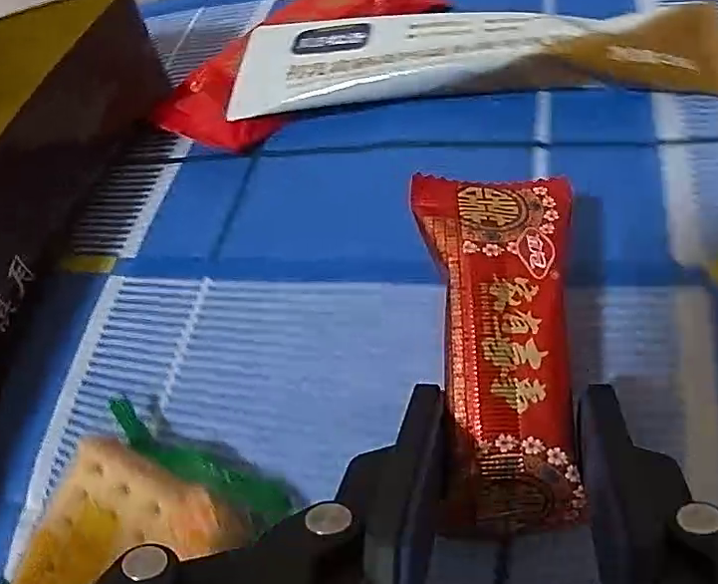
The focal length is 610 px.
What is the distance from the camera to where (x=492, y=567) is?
0.378 feet

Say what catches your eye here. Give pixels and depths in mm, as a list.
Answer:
- red packet (217,102): 218 mm
- red candy bar (501,301): 119 mm

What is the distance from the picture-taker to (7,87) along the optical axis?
297 mm

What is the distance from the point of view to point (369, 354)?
0.152 m

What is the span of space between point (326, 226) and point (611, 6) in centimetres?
13.9

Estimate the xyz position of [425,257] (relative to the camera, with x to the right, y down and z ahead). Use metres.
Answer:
(0.018, -0.009, 0.163)

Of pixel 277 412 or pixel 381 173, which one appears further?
pixel 381 173

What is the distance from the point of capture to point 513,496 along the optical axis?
106mm

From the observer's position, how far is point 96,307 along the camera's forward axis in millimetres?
191

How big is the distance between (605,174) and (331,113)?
0.098 m

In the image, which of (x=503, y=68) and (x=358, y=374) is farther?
(x=503, y=68)

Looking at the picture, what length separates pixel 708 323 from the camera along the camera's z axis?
0.127 metres

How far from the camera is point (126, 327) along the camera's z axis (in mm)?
182

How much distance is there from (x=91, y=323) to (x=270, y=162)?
80 mm

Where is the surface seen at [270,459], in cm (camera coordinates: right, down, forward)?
(-2.3, 4.0, 14.4)

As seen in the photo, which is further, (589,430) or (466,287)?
(466,287)

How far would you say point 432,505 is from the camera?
0.097 meters
